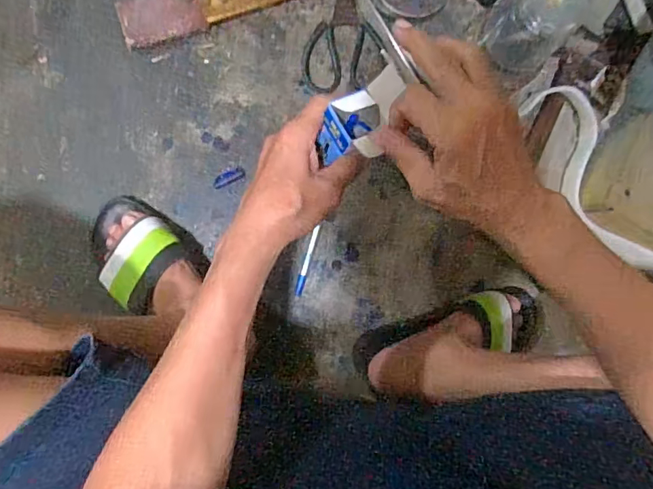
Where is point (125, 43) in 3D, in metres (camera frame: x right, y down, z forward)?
(-0.249, -0.249, 0.605)

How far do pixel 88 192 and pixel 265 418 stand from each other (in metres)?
0.351

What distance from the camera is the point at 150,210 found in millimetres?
612

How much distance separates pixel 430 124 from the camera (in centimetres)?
31.9

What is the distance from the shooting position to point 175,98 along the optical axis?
628 millimetres

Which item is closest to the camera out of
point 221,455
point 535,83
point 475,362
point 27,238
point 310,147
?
point 221,455

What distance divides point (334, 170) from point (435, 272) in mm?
331

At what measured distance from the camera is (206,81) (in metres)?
0.634

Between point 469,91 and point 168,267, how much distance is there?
38.5 cm

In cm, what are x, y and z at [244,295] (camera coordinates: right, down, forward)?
(-5.6, 3.5, 33.6)

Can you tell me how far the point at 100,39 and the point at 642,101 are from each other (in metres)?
0.632

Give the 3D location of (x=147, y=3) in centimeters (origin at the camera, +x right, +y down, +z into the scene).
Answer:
(-21.8, -29.4, 59.5)

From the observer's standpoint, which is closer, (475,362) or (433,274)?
(475,362)

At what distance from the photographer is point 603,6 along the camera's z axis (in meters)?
0.677

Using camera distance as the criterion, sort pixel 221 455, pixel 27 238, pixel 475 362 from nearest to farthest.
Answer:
pixel 221 455 → pixel 475 362 → pixel 27 238

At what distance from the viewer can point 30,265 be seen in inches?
23.69

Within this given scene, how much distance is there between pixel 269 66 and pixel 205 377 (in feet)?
1.493

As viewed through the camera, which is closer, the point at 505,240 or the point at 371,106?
the point at 505,240

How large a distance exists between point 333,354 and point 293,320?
0.070 m

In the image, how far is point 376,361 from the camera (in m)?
0.573

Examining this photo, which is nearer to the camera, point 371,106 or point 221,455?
point 221,455

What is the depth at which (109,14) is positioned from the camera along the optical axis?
0.604 m

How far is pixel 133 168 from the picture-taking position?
0.620 metres
